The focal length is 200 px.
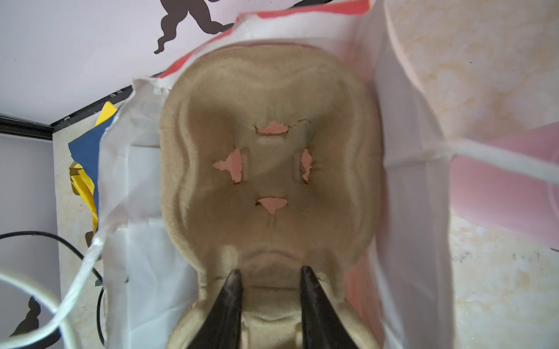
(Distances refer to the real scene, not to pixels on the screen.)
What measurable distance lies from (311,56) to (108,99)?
2.022 ft

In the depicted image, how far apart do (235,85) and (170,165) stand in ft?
0.167

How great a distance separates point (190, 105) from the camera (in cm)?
10.0

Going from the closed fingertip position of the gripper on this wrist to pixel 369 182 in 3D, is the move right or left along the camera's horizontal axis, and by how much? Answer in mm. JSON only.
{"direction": "right", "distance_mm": 48}

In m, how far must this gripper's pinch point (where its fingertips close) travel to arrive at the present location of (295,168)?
0.065

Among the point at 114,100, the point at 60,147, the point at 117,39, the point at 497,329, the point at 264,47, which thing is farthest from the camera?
the point at 60,147

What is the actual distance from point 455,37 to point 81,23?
1.965ft

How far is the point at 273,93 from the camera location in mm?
106

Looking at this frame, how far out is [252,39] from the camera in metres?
0.099

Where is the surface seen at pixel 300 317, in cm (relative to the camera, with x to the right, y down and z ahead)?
(1.3, 6.7, 9.2)

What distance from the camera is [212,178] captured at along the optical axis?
0.368ft

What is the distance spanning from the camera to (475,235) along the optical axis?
257 mm

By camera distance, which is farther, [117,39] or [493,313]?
[117,39]

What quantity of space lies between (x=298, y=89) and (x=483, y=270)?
1.120ft

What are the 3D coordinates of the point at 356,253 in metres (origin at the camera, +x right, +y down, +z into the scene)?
(0.040, 0.039, 0.093)

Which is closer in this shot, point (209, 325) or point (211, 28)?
point (209, 325)

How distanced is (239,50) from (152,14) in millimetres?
377

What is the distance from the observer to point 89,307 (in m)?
0.461

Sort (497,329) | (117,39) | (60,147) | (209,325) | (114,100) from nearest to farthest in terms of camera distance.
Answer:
(209,325), (497,329), (117,39), (114,100), (60,147)

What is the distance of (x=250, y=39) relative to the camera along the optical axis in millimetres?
99

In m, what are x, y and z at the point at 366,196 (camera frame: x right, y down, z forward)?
(0.045, 0.014, 0.094)

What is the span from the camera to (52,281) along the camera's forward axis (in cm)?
53.3

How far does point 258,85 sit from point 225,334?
9.9cm

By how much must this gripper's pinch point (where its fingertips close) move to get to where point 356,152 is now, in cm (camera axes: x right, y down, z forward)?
(4.2, -5.7, 0.1)

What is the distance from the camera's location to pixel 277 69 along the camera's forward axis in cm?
9.8

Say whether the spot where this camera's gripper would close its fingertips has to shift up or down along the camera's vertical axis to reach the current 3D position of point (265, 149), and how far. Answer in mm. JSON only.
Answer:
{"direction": "up", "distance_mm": 61}

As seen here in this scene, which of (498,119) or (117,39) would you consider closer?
(498,119)
